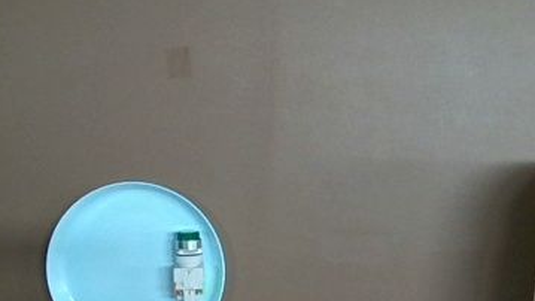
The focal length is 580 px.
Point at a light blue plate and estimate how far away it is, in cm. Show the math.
Position in the image: (112, 240)
Edge pixels: (46, 269), (224, 269)
Apparent size = 224 - 46 = 178 px
Actual size ≈ 18.5 cm
Distance = focal length * actual size / apparent size = 580 * 18.5 / 178 = 60.3 cm
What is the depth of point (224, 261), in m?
0.60
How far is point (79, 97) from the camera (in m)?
0.59
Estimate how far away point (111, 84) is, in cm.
58.5
